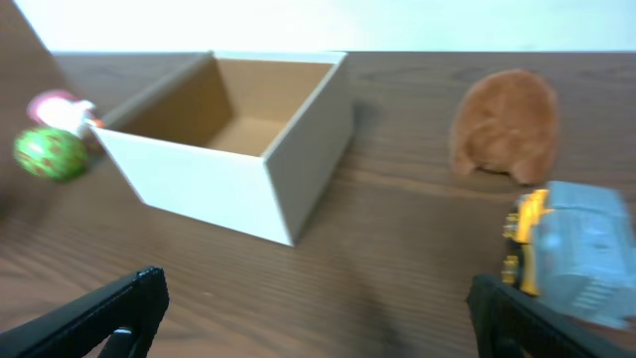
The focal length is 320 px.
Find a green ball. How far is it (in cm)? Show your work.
Position in the image: (50, 152)
Edges: (46, 177), (55, 128)
Span in pixels = sqrt((55 - 46)^2 + (177 - 128)^2) = 50 px
Physical span: about 6.2 cm
Depth = focal length * physical span / span in pixels = 320 * 6.2 / 50 = 39.7 cm
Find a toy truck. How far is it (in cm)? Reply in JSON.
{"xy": [568, 234], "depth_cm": 19.0}
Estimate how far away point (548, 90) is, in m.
0.286
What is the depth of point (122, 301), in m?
0.076
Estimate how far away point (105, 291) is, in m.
0.077
